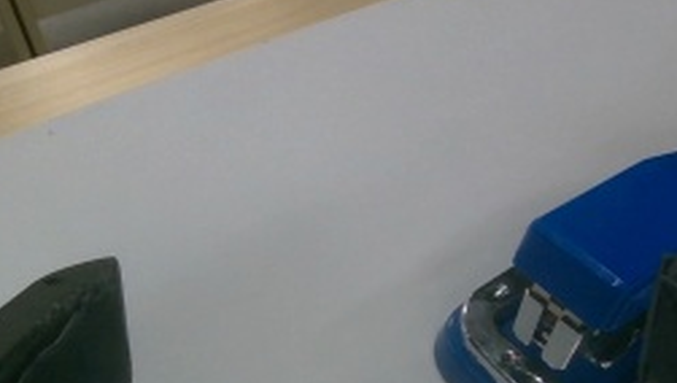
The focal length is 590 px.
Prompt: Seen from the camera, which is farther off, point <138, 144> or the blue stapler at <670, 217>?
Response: Point <138, 144>.

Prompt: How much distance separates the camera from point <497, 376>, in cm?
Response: 14.1 cm.

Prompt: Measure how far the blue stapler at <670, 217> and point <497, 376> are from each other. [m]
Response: 0.053 m.

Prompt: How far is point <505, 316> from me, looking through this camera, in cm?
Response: 15.1 cm.

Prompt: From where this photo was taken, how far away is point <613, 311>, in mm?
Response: 110 mm.

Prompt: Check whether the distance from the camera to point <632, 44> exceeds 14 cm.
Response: Yes.

